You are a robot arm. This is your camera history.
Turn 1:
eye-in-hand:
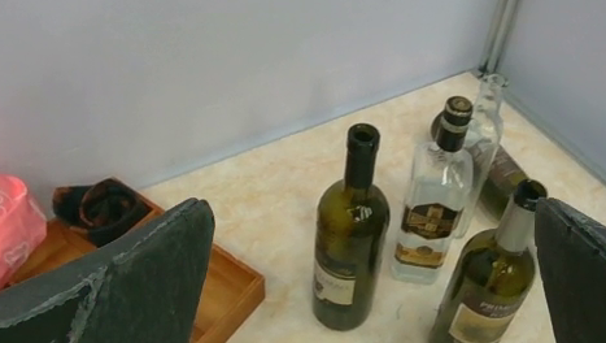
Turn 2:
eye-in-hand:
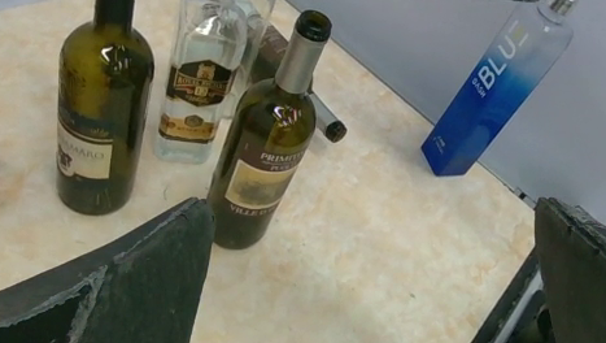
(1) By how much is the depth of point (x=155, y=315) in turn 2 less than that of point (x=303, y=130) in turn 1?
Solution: 80.5 cm
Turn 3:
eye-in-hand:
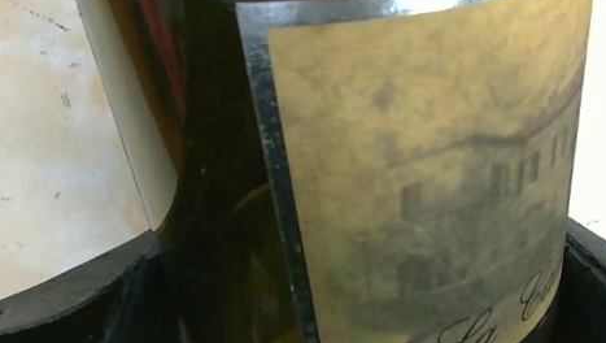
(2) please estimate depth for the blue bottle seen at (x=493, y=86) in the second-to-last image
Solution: around 69.3 cm
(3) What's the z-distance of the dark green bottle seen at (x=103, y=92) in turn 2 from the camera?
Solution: around 47.9 cm
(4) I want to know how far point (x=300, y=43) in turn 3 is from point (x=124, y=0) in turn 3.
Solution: around 2.4 cm
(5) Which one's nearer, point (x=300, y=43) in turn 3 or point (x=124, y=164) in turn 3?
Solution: point (x=300, y=43) in turn 3
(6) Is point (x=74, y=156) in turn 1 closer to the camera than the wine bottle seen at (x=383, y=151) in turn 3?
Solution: no
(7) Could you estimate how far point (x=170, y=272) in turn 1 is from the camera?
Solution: around 12.3 cm
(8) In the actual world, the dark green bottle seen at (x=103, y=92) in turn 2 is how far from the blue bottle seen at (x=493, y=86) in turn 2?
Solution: around 46.3 cm
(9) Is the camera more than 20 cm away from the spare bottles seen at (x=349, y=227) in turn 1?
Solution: yes
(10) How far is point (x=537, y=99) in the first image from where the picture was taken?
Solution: around 100.3 cm
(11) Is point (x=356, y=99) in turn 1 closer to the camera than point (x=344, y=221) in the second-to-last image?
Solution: no
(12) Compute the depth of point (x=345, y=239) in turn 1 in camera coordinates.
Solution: around 55.2 cm
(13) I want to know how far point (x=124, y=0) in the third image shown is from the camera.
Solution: around 7.1 cm
